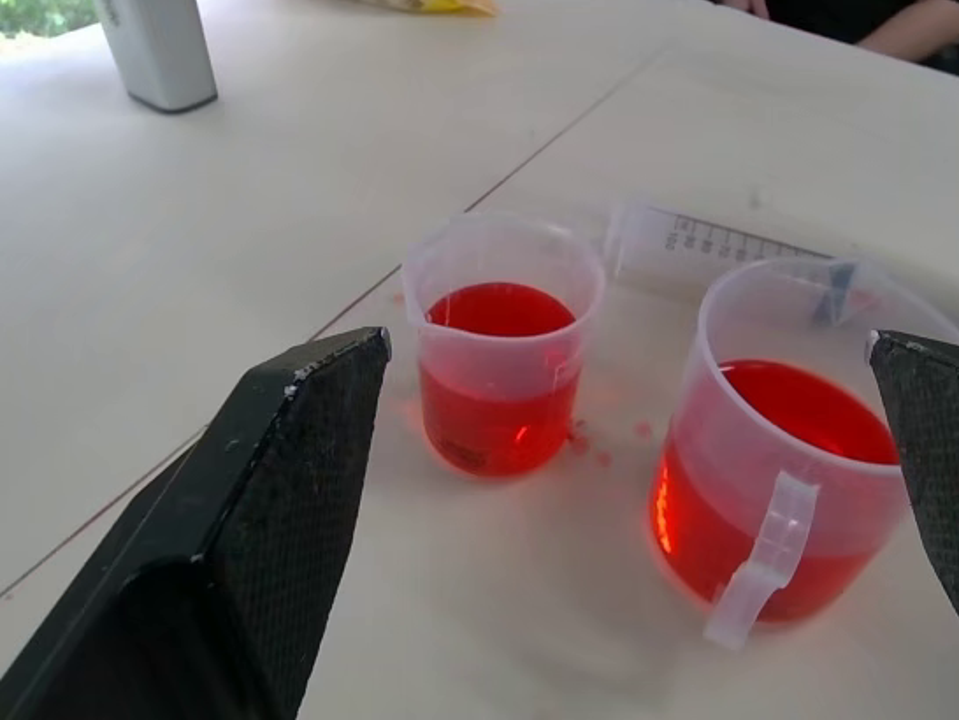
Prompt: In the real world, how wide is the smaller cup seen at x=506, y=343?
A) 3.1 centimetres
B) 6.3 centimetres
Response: B) 6.3 centimetres

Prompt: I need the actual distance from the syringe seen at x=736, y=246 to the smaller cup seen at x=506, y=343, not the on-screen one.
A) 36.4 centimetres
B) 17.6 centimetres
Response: B) 17.6 centimetres

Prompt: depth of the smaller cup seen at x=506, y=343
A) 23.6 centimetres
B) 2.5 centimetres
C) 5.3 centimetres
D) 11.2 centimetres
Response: A) 23.6 centimetres

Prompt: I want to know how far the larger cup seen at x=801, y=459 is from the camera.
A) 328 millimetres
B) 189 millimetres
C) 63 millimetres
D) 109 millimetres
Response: B) 189 millimetres

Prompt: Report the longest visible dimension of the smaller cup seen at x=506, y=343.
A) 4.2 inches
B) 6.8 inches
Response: A) 4.2 inches

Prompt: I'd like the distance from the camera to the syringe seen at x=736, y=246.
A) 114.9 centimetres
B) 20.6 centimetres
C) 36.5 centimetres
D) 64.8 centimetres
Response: C) 36.5 centimetres

